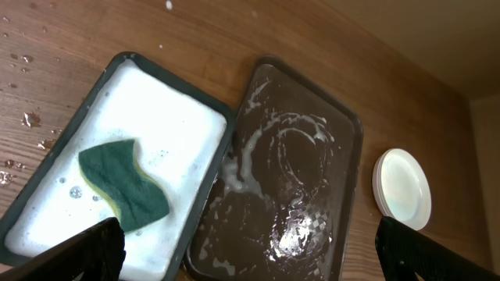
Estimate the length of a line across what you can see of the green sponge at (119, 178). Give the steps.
Actual size ≈ 11.0 cm
Opposite edges: (101, 145), (145, 225)
Size in pixels = √((145 - 101)² + (225 - 145)²) = 91 px
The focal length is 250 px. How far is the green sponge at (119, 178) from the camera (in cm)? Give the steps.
Distance = focal length · actual size / size in pixels = 250 · 11.0 / 91 = 30.2 cm
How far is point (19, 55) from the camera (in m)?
0.308
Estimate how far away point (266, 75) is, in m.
0.481
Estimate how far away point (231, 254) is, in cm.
37.5
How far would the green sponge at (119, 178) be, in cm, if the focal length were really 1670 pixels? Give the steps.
Distance = focal length · actual size / size in pixels = 1670 · 11.0 / 91 = 201.9 cm
